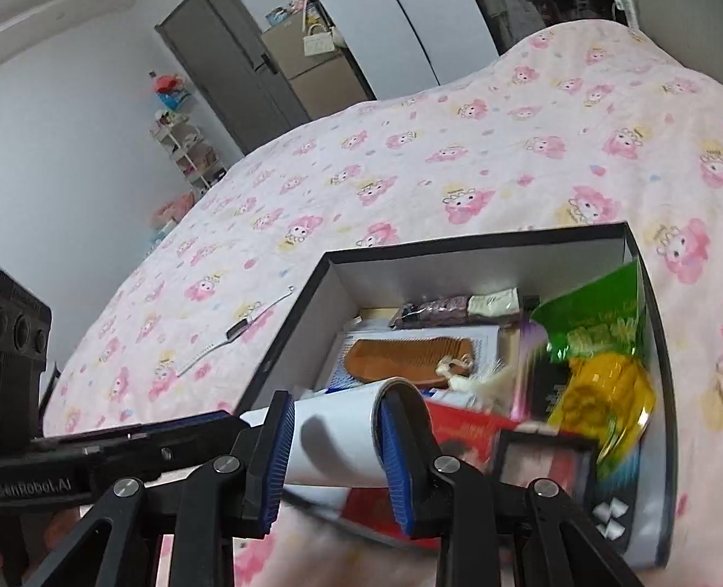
Depth estimate for the surface at (x=333, y=34), please.
A) 1.55 meters
B) 0.53 meters
C) 2.65 meters
D) 0.90 meters
A
Taking the surface at (x=432, y=581) as the closer one, how much farther is the surface at (x=149, y=87)?
A) 3.60 meters
B) 0.97 meters
C) 1.87 meters
C
What's the camera depth reading for the surface at (x=210, y=100)?
A) 0.89 meters
B) 1.50 meters
C) 2.53 meters
C
